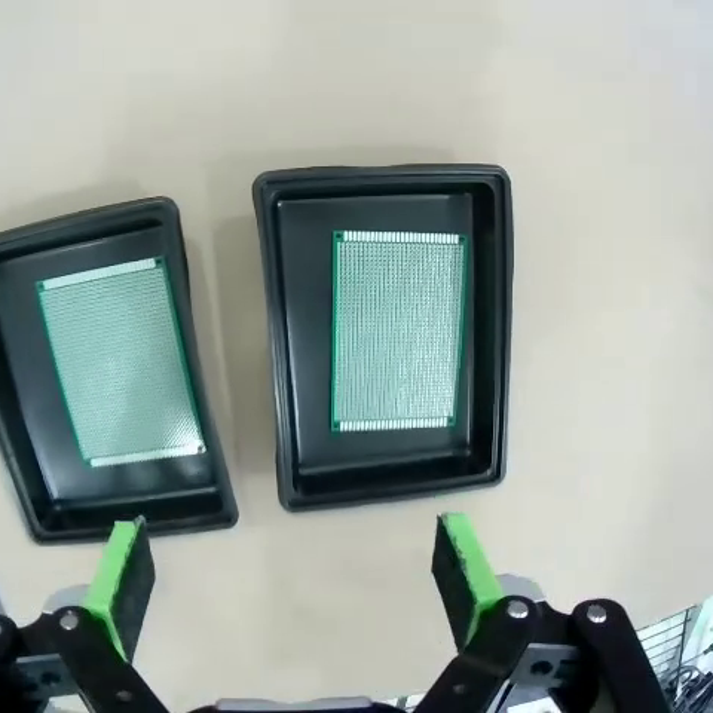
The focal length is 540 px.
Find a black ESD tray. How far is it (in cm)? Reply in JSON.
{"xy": [324, 467], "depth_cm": 32.9}
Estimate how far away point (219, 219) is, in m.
0.288
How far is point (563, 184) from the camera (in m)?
0.295
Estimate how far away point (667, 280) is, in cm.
31.6
